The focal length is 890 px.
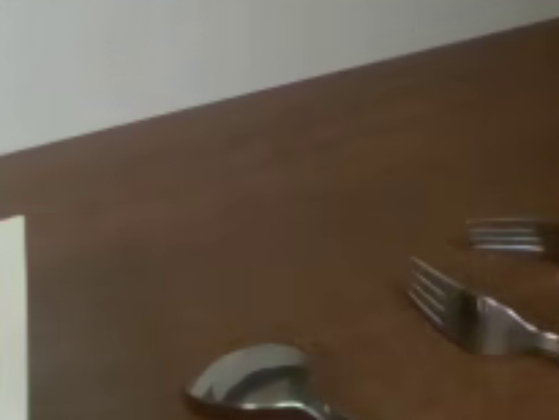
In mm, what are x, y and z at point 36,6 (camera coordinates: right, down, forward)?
(-164, -137, 577)

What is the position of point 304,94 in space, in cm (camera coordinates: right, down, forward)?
(1.6, -8.3, 62.9)

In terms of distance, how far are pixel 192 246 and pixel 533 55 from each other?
0.961 feet

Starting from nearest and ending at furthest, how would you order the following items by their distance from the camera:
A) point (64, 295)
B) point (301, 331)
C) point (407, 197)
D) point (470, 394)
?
1. point (470, 394)
2. point (301, 331)
3. point (64, 295)
4. point (407, 197)

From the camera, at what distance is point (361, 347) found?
0.390 m

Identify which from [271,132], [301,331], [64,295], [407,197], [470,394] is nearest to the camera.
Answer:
[470,394]

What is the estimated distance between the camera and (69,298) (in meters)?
0.456

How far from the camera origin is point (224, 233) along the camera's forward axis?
48.6 cm

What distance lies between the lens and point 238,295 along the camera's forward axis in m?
0.437

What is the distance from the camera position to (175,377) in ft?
1.284

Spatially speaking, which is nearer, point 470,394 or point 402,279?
point 470,394

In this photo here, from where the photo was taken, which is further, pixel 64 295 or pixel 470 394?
pixel 64 295

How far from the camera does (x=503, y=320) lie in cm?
38.3

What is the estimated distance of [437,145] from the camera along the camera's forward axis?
536 mm

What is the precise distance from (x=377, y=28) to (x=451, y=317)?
0.310 meters

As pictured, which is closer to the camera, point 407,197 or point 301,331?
point 301,331

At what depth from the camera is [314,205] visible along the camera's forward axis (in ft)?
1.633

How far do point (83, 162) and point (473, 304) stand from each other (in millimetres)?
302

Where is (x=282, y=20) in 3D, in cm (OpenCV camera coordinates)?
(0.1, -13.6, 62.7)

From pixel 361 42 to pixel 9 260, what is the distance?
34.4cm

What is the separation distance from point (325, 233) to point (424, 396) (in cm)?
13.1

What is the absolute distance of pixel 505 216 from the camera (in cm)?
45.6

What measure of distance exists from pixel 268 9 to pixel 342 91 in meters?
0.078
